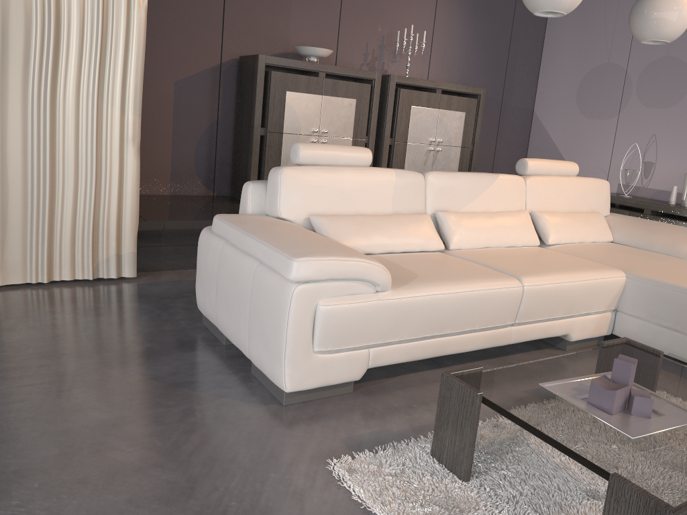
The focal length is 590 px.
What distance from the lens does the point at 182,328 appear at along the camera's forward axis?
8.68ft

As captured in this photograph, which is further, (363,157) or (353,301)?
(363,157)

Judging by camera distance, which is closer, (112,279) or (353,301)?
(353,301)

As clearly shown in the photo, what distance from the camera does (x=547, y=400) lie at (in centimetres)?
164

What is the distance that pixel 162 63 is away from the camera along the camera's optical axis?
13.9 feet

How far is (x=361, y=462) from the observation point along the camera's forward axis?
171 cm

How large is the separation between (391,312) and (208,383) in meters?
0.71

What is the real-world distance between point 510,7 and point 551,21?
1.80 feet

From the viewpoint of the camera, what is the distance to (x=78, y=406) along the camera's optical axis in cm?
189

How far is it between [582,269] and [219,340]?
167cm

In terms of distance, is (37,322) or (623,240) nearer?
(37,322)

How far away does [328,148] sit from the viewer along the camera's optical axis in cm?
276

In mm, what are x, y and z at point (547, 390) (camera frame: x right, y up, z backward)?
(585, -466, -1702)

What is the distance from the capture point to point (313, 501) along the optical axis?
1.54m

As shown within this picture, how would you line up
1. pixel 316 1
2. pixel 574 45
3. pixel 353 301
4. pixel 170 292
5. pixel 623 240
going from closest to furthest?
pixel 353 301 < pixel 170 292 < pixel 623 240 < pixel 316 1 < pixel 574 45

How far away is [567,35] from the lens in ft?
19.5

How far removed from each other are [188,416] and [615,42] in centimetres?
525

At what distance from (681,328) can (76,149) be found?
300 cm

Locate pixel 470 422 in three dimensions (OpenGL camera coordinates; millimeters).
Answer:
(351, -535, -1639)

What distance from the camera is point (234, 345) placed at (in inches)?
98.7

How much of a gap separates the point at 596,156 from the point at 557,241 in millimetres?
2798

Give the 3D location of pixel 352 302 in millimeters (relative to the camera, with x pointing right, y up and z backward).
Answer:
(31, -254, -2019)

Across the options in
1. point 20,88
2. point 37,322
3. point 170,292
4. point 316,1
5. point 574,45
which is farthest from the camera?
point 574,45
